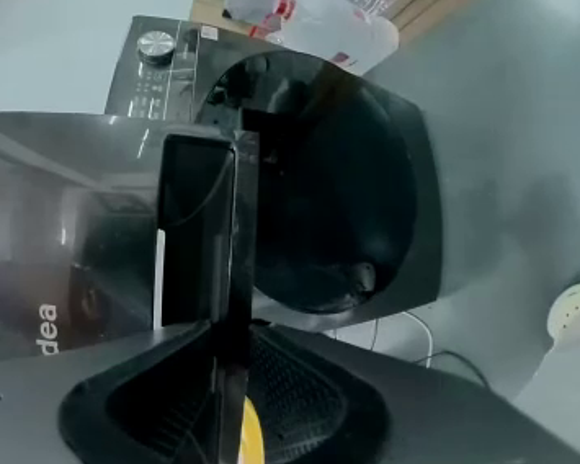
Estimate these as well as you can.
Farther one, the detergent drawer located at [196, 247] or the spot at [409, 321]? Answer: The spot at [409, 321]
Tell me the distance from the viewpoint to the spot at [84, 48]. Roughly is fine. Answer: Around 771 mm
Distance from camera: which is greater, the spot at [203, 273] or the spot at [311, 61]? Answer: The spot at [311, 61]
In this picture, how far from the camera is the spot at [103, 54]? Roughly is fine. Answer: Around 831 mm
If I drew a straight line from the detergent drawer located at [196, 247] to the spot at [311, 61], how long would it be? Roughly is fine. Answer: Around 497 mm
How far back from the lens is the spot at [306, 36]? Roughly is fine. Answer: Around 753 mm
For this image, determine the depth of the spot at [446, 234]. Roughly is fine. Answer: Around 670 mm
